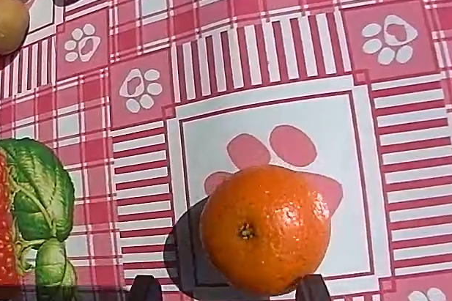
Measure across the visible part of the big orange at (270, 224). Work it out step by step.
Real size ≈ 3.5 cm
Opposite edges: (218, 269), (314, 187)
Size in pixels = √((314 - 218)² + (269 - 187)²) = 126 px
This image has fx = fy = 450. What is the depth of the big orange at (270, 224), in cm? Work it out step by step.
Distance = focal length · real size / size in pixels = 450 · 3.5 / 126 = 12.5 cm
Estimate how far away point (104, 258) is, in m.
0.179
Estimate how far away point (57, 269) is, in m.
0.187
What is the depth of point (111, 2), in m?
0.187
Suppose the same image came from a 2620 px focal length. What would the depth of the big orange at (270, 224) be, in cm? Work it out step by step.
Distance = focal length · real size / size in pixels = 2620 · 3.5 / 126 = 72.8 cm
